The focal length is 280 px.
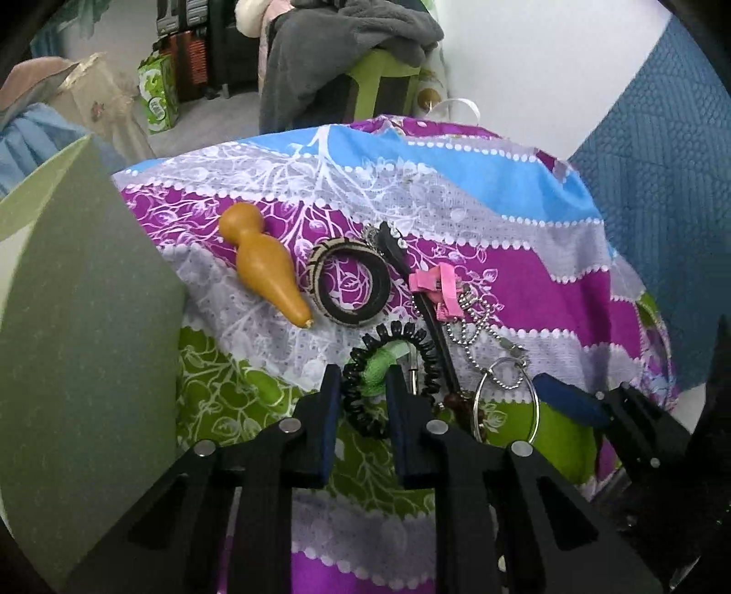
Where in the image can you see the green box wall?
(92,343)

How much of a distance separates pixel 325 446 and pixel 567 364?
173 millimetres

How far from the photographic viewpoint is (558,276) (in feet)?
0.68

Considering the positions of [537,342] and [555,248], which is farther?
[555,248]

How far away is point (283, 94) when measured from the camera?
495mm

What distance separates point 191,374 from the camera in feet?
0.39

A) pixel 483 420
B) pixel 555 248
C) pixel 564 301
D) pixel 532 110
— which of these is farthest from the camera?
pixel 532 110

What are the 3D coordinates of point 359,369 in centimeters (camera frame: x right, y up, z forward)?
(-0.1, -3.1, 12.4)

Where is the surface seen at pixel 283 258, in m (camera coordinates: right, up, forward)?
(-0.041, 0.022, 0.139)

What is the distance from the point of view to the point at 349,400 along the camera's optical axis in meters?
0.12

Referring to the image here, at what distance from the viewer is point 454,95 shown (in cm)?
55.8

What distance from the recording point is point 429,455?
70 mm

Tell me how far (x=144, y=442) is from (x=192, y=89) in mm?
1585

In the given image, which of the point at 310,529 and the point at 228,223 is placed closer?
the point at 310,529

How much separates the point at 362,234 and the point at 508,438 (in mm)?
154

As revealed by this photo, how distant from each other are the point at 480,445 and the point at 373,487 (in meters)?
0.06

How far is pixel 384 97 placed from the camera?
0.49 metres

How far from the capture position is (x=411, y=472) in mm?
65
